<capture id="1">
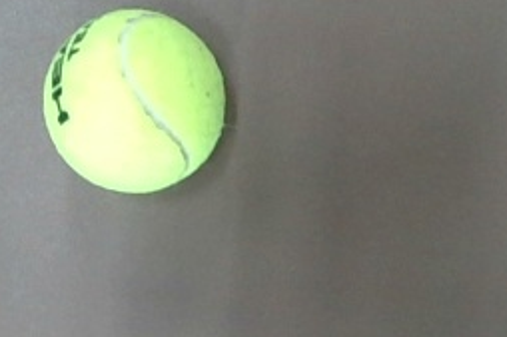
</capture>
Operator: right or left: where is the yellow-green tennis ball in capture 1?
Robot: left
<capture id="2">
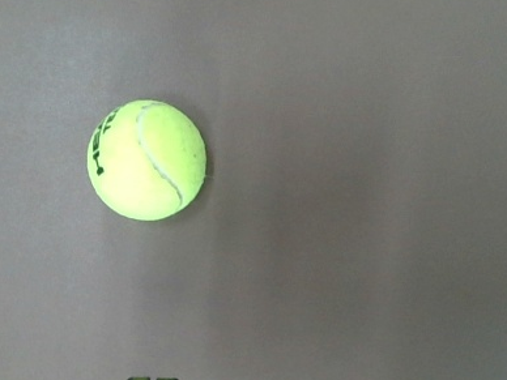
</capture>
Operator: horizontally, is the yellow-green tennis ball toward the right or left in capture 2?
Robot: left
